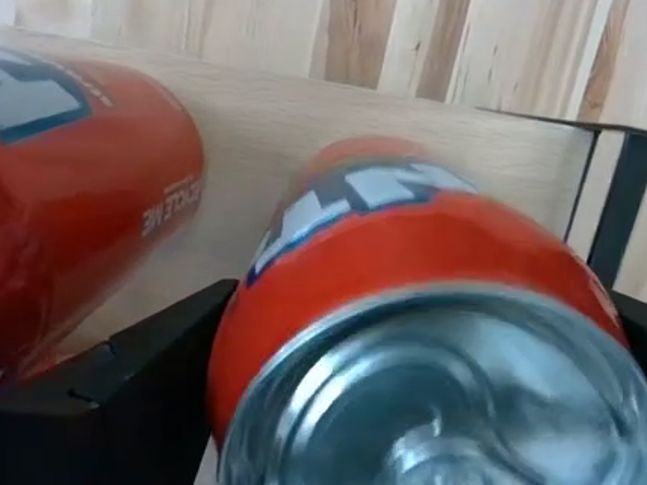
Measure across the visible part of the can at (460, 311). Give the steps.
Physical size ~ 5.9 cm
Endpoints: (225, 311), (614, 311)
Size in pixels = 614 - 225 = 389 px
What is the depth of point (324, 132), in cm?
17.3
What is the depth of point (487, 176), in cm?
17.9
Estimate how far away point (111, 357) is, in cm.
6.9
